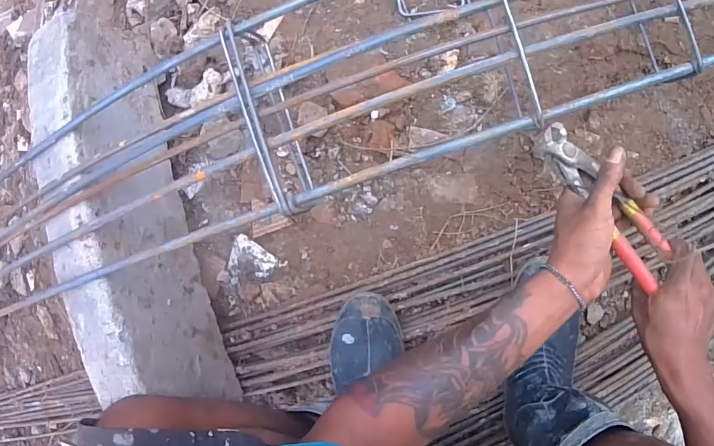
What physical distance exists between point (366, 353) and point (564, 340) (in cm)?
24.9

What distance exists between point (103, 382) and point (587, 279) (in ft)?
1.750

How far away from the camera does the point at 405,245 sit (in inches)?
24.14

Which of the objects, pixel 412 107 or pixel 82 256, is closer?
pixel 82 256

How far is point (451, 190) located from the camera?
599 mm

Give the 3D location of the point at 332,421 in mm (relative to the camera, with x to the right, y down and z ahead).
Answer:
(-21, 151, 318)

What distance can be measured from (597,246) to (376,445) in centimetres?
22.4

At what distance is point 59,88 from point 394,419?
51.2cm

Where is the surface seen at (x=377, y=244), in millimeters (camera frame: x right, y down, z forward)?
(28, 30, 624)

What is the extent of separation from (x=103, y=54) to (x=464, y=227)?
549 mm

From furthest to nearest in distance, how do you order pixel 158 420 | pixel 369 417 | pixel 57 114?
pixel 57 114 > pixel 369 417 > pixel 158 420

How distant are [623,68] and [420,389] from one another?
52.2 centimetres

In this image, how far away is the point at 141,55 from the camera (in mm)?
591

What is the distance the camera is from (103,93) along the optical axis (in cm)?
49.5

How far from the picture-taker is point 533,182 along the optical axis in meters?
0.580

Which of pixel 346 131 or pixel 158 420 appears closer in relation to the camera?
pixel 158 420

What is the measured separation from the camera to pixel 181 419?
0.277 meters

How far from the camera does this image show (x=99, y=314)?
1.472 ft

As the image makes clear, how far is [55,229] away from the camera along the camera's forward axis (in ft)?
1.500

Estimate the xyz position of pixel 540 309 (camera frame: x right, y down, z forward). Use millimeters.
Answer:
(138, 68, 318)

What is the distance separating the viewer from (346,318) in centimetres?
56.5

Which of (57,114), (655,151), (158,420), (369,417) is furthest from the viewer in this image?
(655,151)

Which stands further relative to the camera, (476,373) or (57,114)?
(57,114)
